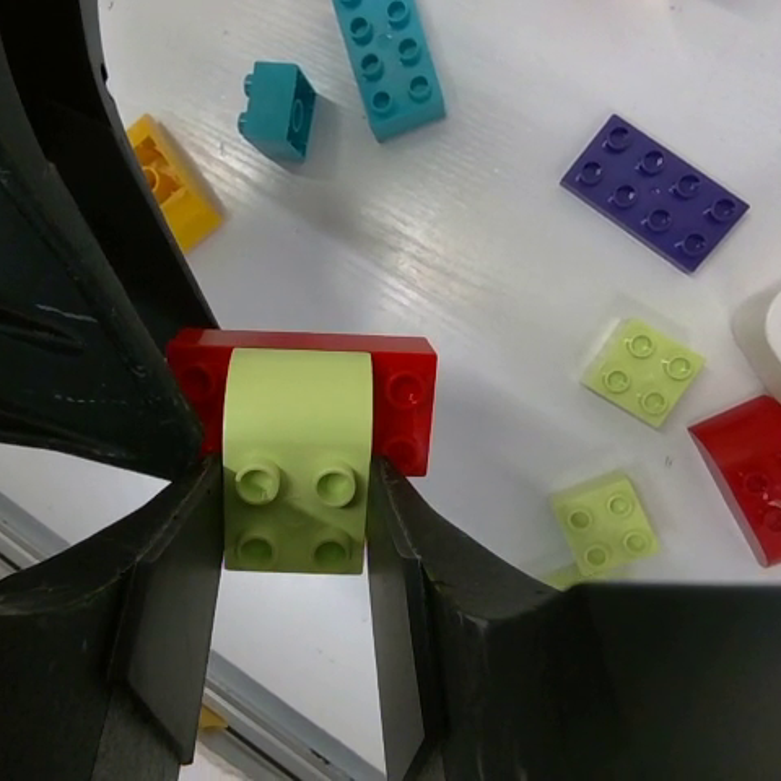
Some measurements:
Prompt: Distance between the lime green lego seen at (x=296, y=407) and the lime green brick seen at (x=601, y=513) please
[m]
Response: 0.172 m

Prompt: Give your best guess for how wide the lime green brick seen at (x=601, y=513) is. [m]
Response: 0.032 m

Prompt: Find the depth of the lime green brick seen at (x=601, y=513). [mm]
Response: 253 mm

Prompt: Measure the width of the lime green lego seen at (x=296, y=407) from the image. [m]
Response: 0.030 m

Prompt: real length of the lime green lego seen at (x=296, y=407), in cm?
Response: 4.9 cm

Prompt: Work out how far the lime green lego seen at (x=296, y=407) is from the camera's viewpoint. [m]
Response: 0.135 m

